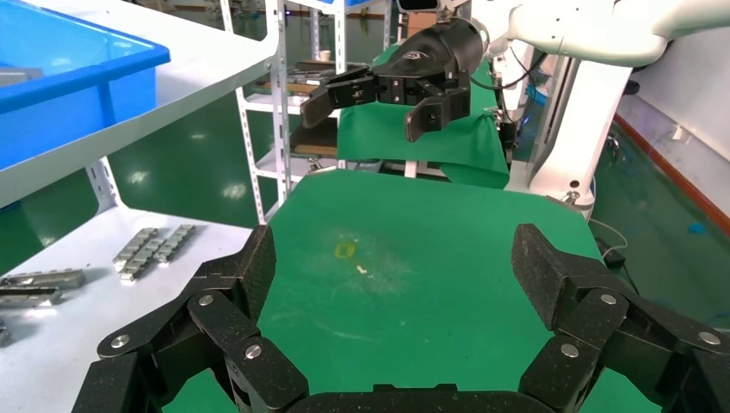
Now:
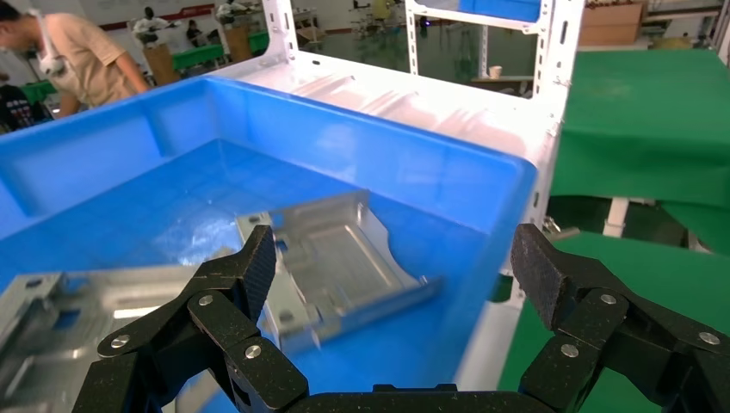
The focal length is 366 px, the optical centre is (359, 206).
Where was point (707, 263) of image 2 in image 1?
[409, 183]
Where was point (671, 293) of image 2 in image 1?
[381, 202]
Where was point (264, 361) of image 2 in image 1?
on the gripper
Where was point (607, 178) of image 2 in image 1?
[396, 144]
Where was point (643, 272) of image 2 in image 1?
[369, 191]
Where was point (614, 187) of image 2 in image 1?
[402, 151]
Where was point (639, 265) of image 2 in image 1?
[368, 187]
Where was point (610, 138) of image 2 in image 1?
[394, 111]
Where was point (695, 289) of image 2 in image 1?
[396, 198]
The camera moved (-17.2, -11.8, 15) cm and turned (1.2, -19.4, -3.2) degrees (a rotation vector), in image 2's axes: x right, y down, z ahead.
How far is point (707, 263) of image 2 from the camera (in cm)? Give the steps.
Same point in image 1: (409, 183)
Lens distortion: too large to triangulate
Estimated depth ≈ 63.1 cm
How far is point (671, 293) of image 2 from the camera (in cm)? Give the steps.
Same point in image 1: (381, 202)
Lens distortion: too large to triangulate
Estimated depth ≈ 58.5 cm
